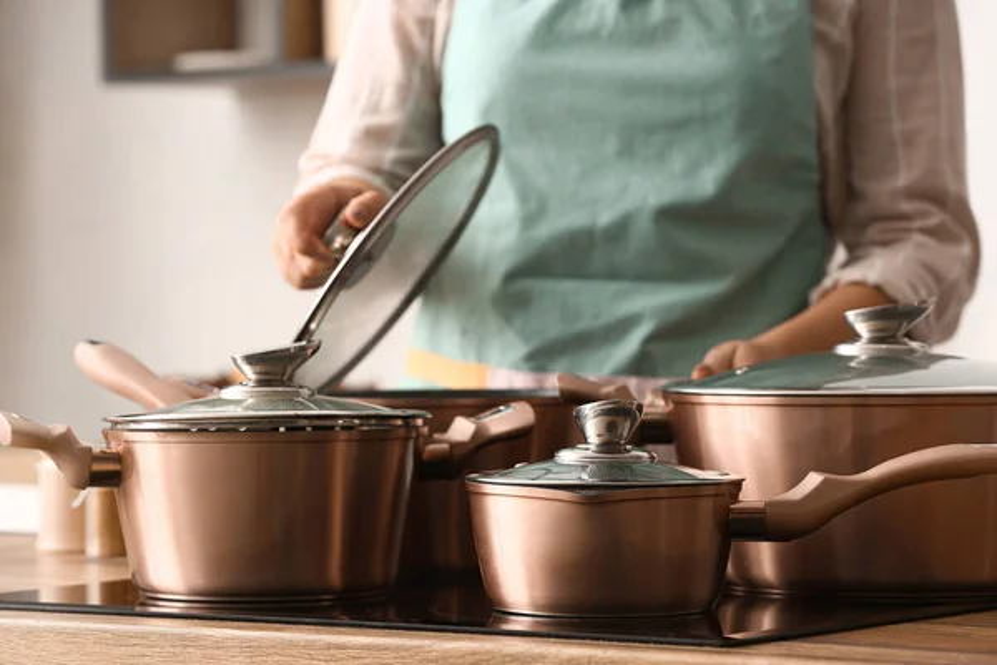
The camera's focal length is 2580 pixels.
> Could you check which is nearer to the camera, the copper pot handle at (127, 376) or the copper pan rim at (260, 438)?
The copper pan rim.
> Estimate the distance that separates the copper pot handle at (127, 376) and the pot lid knob at (886, 328). (Unit: feet) Roughly is fine.
2 feet.
